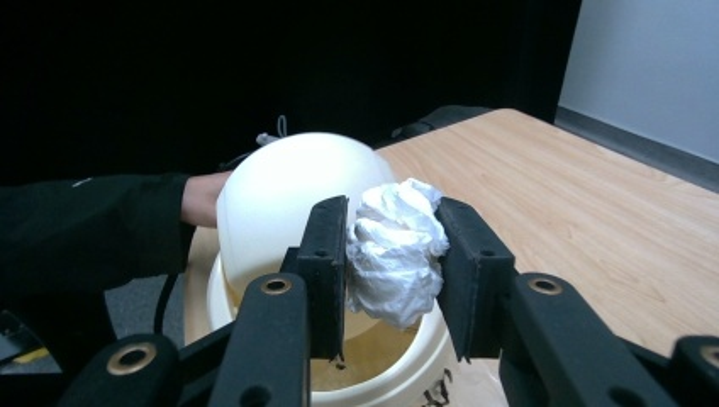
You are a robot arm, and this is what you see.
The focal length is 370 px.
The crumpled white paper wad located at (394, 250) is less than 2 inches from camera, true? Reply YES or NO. NO
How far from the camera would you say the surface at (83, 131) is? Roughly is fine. 37 inches
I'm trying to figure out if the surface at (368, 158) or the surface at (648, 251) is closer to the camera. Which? the surface at (368, 158)
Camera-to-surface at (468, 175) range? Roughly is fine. 21 inches
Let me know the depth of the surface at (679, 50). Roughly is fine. 48 inches
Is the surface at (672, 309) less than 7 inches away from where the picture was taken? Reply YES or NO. NO
